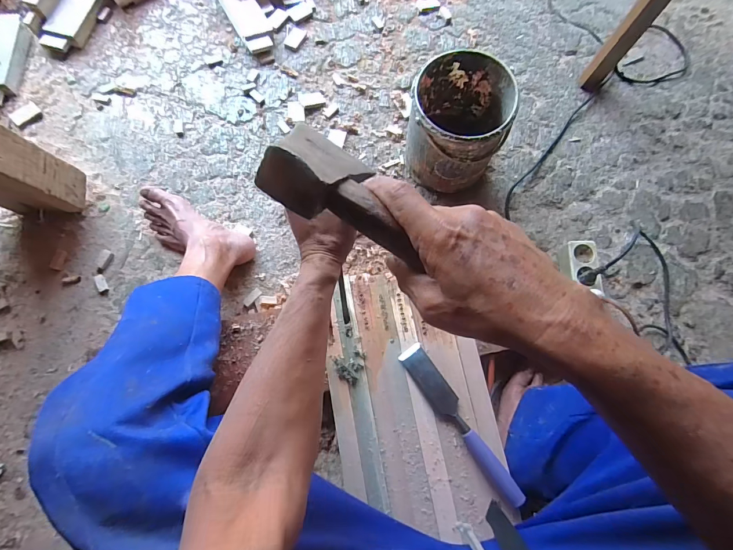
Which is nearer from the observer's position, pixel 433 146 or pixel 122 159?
pixel 433 146

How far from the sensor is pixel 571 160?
75.8 centimetres

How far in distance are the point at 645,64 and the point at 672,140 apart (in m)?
0.204

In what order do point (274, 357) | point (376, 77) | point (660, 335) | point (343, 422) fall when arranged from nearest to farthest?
point (274, 357)
point (343, 422)
point (660, 335)
point (376, 77)

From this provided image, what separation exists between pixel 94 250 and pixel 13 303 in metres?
0.162

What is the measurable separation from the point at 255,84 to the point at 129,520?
2.705 ft

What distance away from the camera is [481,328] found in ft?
0.698

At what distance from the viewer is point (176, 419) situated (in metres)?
0.361

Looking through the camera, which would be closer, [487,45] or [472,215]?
[472,215]

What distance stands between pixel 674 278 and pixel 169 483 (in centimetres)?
89.5

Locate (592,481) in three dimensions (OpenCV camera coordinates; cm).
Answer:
(23.4, 21.3, 36.3)

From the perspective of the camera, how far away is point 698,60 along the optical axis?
816mm

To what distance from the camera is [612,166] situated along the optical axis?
29.69 inches

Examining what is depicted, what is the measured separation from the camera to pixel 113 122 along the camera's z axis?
2.528 ft

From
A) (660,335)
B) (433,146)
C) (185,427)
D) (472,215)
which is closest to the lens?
(472,215)

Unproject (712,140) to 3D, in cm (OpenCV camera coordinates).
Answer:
(76.6, -29.7, 77.5)

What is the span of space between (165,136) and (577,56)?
3.147ft

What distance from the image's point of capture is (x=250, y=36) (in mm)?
814

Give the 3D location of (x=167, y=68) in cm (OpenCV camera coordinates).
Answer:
(-46.0, -47.8, 81.3)

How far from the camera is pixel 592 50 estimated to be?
0.820m

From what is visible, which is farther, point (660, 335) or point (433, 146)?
point (660, 335)

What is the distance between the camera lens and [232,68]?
32.16 inches

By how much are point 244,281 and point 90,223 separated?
33.8 centimetres
